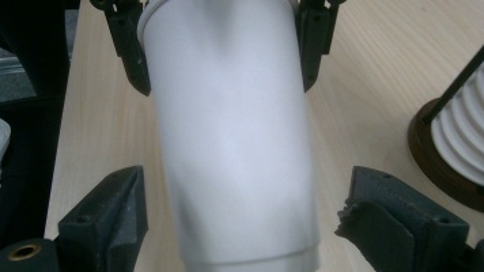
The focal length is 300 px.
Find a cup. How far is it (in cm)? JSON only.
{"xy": [235, 136], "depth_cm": 10.0}
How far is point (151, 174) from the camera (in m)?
0.21
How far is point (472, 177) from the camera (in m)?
0.20
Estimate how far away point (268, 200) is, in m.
0.10
